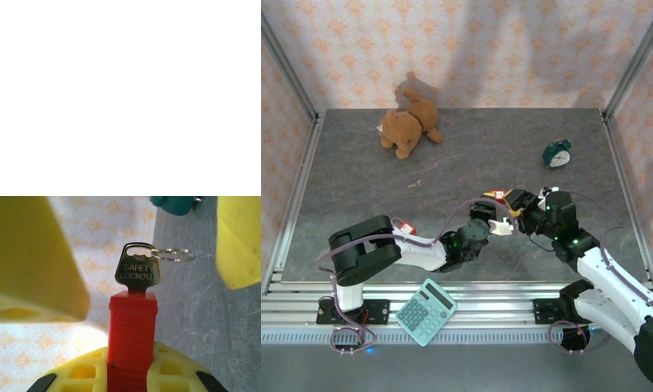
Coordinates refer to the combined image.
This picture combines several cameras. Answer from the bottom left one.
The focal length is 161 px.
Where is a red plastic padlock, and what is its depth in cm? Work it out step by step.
Location: (132, 326)
Opposite edges: (108, 340), (153, 342)
Size in pixels = √((153 - 108)² + (342 - 340)²) = 45 px
Actual size ≈ 1.9 cm
Distance from the camera = focal length × actual size / size in pixels = 161 × 1.9 / 45 = 6.8 cm
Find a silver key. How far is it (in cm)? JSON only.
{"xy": [137, 271], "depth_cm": 8.2}
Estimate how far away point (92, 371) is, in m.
0.072
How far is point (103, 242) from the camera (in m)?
0.572
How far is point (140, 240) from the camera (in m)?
0.592
